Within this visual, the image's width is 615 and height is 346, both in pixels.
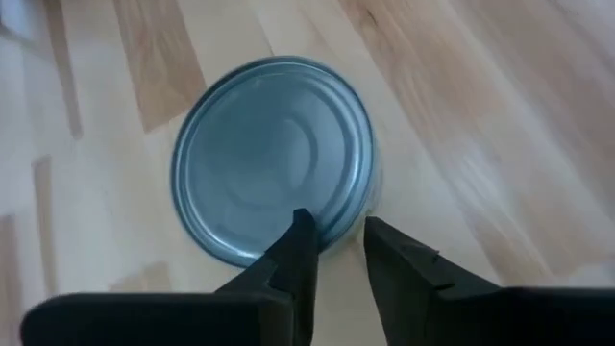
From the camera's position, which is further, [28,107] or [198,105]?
[28,107]

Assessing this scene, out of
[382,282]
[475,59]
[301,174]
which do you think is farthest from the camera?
[475,59]

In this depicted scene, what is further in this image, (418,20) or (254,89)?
(418,20)

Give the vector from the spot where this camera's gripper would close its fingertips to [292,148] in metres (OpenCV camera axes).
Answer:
(-0.018, -0.029, 0.006)

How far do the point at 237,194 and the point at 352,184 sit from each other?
0.044 metres

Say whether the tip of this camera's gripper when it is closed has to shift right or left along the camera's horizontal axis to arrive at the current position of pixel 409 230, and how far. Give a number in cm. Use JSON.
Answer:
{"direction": "right", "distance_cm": 3.0}

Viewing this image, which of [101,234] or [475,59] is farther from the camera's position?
[101,234]

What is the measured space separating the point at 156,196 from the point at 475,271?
0.519 feet

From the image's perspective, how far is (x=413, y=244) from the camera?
8.2 centimetres

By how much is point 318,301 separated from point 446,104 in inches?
3.98

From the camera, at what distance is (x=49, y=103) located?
0.216 m

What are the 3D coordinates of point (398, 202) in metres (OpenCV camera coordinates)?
(0.036, 0.011, 0.131)

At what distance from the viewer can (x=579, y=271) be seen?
4.23 inches

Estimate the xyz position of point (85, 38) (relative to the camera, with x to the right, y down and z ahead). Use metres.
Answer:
(-0.163, -0.100, 0.221)

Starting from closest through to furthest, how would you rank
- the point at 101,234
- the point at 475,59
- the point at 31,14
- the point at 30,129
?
the point at 475,59
the point at 101,234
the point at 30,129
the point at 31,14

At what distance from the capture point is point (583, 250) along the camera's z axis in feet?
0.356

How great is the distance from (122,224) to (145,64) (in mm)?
101

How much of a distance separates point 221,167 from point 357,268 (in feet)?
0.227

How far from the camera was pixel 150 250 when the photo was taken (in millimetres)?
162

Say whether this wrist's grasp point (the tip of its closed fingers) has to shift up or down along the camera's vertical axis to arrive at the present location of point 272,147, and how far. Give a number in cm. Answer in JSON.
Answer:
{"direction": "up", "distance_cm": 3.0}

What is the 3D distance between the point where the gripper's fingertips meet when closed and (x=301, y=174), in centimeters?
2.5

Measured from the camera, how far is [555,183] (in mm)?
116

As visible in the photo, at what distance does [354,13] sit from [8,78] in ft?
0.879

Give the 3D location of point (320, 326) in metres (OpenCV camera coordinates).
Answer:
(0.004, 0.062, 0.129)

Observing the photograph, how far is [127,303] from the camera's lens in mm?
34

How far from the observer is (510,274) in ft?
0.372

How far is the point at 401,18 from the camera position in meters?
0.151
